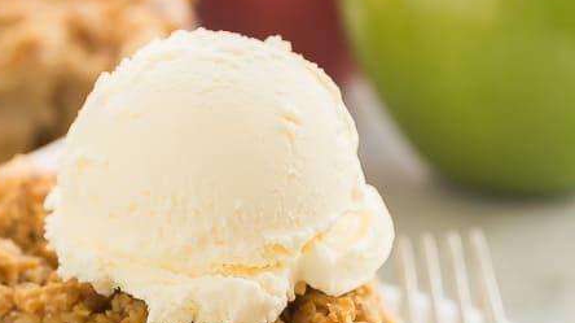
The scoop of vanilla ice cream is how far from the camera? No need to be exact. Tell me briefly. Answer: The camera is 40 cm from the scoop of vanilla ice cream.
